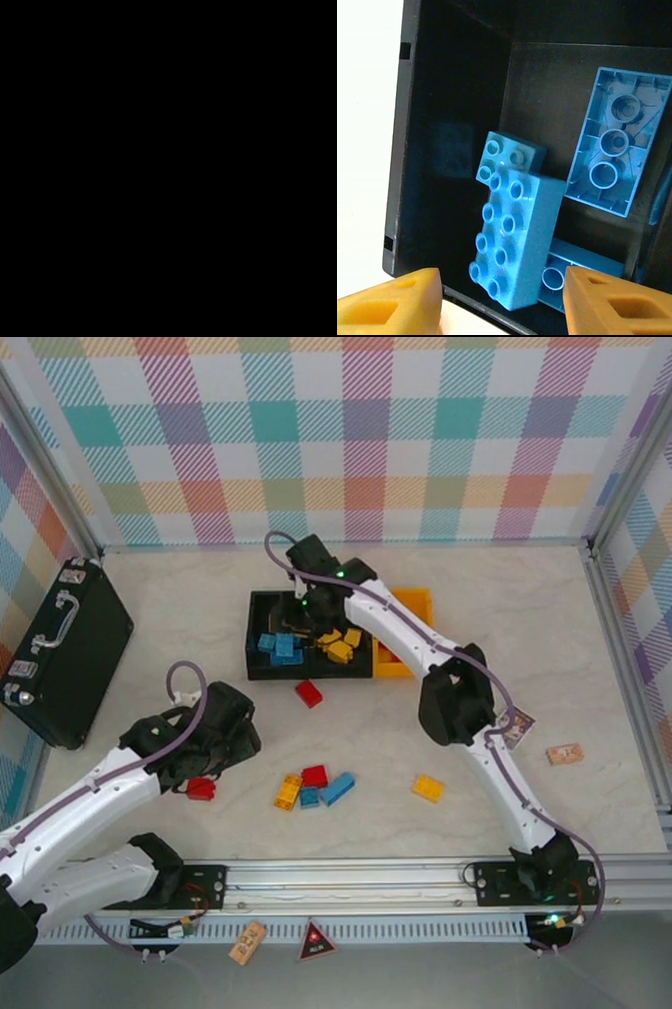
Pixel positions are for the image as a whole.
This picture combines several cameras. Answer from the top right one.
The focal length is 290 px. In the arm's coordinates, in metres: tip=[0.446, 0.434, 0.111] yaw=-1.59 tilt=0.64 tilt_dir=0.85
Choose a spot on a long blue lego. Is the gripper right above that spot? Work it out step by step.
Long blue lego: at (518, 226)
Going straight down, the gripper lands at: (574, 226)
Error right in the image ≈ -0.015 m
Error up in the image ≈ 0.007 m
Image right, in the arm's axes = (cos(yaw), sin(yaw)) = (cos(-1.59), sin(-1.59)) = (-0.019, -1.000)
Image up, in the arm's axes = (-sin(yaw), cos(yaw)) = (1.000, -0.019)
Move = error right × image right + error up × image up = -0.015 × (-0.019, -1.000) + 0.007 × (1.000, -0.019) = (0.007, 0.015) m
New position = tip + move = (0.446, 0.434) + (0.007, 0.015) = (0.453, 0.449) m
Distance to move = √(0.007² + 0.015²) = 0.017 m
Lined up (within 0.02 m)? 0.017 < 0.02, so yes
